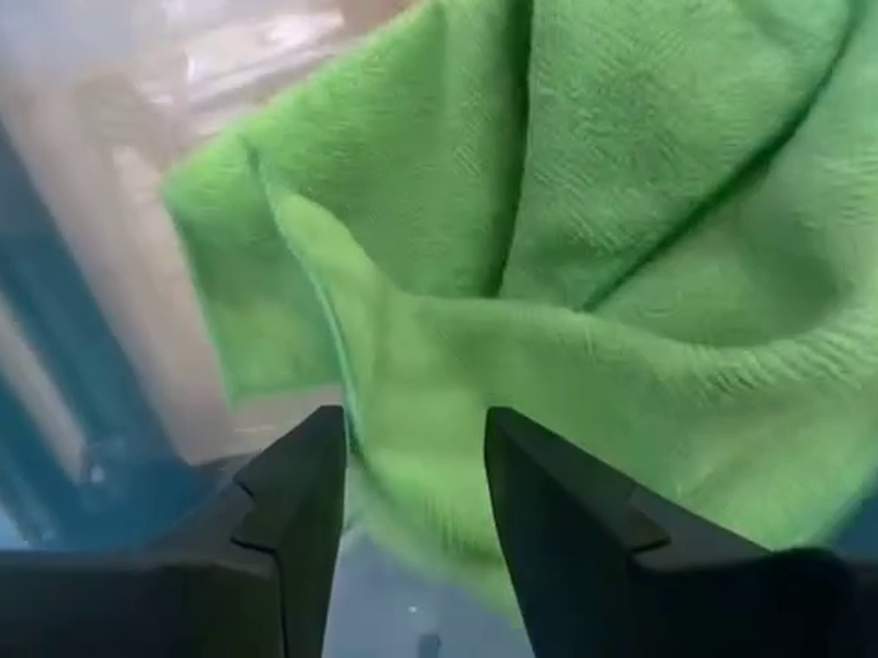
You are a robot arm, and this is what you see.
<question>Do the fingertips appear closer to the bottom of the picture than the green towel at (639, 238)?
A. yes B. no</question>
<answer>A.</answer>
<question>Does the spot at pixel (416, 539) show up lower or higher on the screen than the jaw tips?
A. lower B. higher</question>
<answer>A.</answer>
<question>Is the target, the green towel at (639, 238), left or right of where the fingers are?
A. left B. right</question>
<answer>B.</answer>
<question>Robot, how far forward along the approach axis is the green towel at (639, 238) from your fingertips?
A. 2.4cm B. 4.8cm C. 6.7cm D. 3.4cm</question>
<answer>B.</answer>
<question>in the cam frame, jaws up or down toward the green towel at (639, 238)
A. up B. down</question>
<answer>A.</answer>
